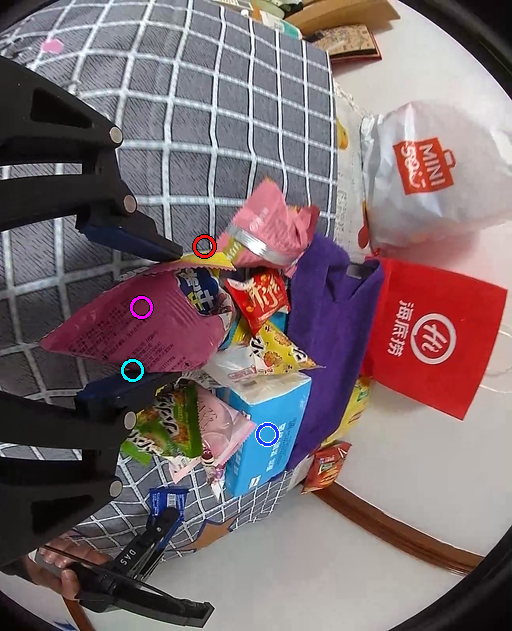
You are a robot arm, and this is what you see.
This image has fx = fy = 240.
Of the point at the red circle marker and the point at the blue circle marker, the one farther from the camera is the point at the blue circle marker.
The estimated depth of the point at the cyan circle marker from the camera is 9.7 centimetres.
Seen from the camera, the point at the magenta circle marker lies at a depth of 9.3 centimetres.
